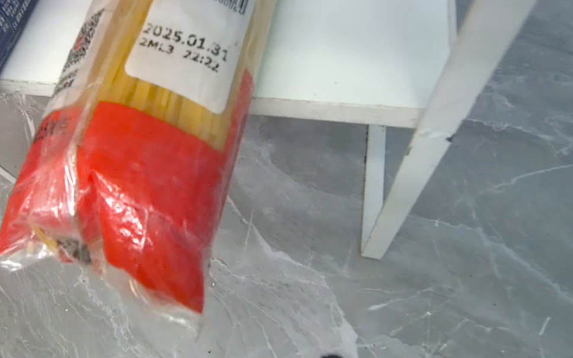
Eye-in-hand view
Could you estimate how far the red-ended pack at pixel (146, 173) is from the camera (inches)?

4.2 inches.

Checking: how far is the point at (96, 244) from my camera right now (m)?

0.107 metres.

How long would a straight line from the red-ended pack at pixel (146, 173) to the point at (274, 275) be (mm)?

198 millimetres.

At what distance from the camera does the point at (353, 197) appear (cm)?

31.7 centimetres.

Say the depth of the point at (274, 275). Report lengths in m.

0.293 metres.

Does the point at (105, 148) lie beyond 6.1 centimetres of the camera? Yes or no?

Yes.

